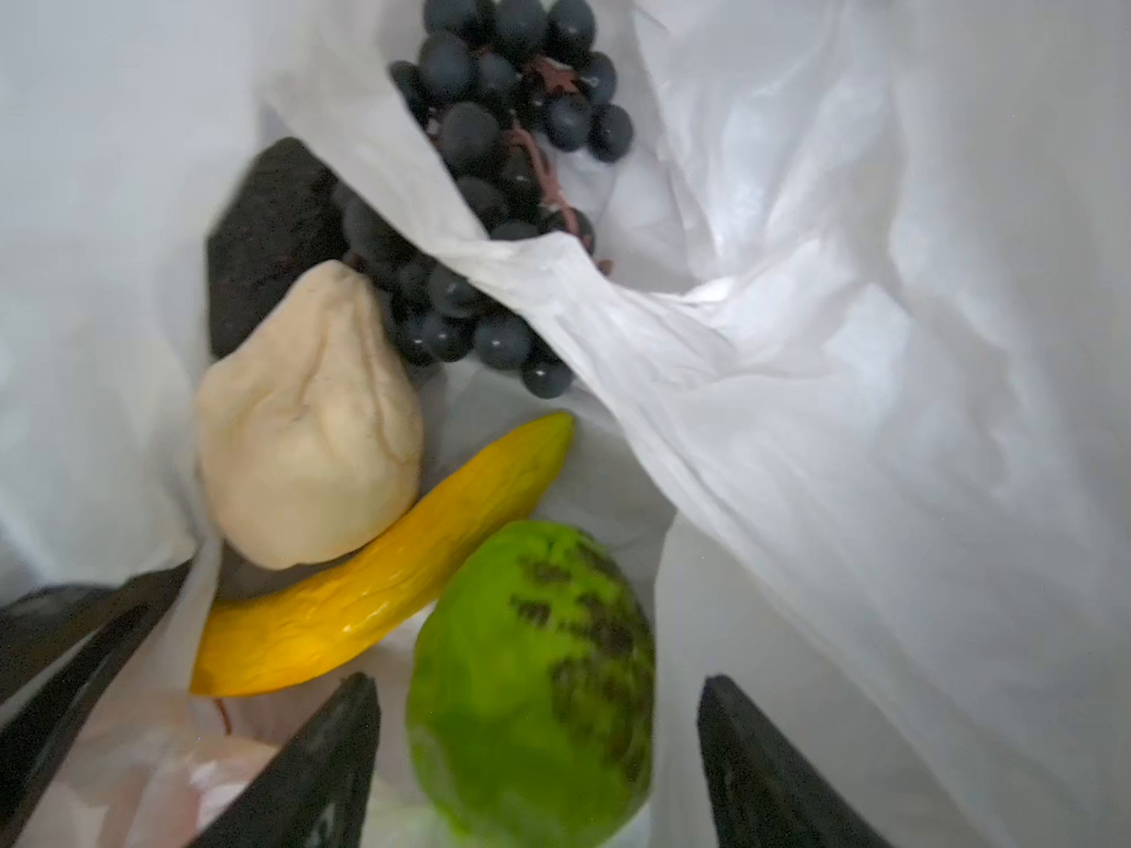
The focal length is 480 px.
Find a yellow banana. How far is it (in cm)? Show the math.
Pixel: (389, 581)
Edges: (192, 682), (558, 473)
Size in pixels = √((558 − 192)² + (682 − 473)²) = 421 px
Physical size ≈ 13.6 cm
Depth = focal length × physical size ÷ size in pixels = 480 × 13.6 ÷ 421 = 15.5 cm
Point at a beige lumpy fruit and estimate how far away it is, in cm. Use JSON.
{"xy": [309, 427], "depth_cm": 14.3}
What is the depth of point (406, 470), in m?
0.160
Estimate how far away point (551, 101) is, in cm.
17.7
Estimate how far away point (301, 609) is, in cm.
15.4
